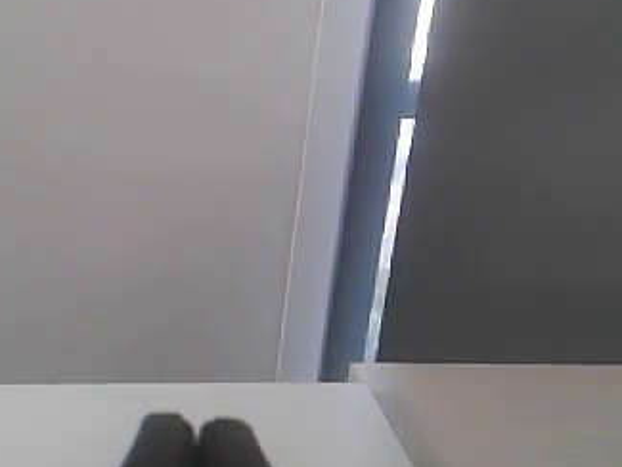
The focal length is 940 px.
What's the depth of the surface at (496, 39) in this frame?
960 millimetres
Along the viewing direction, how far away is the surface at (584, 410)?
835 millimetres
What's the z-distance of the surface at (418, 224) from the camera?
1009 millimetres
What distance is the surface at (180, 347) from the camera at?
983 millimetres
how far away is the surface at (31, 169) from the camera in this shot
888 millimetres
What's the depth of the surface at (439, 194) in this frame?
1004 millimetres
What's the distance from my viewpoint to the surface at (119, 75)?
880 millimetres
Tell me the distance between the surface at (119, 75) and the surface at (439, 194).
353 millimetres
